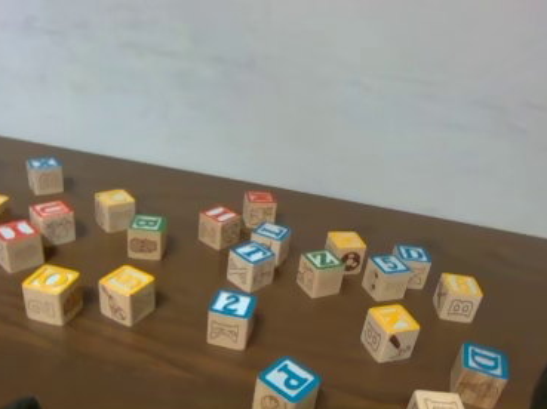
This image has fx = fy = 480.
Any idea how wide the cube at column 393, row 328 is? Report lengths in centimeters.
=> 4.4
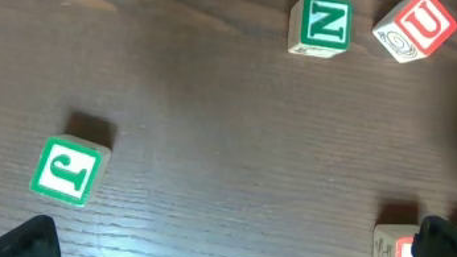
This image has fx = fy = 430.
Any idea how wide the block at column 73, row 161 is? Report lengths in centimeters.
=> 3.2
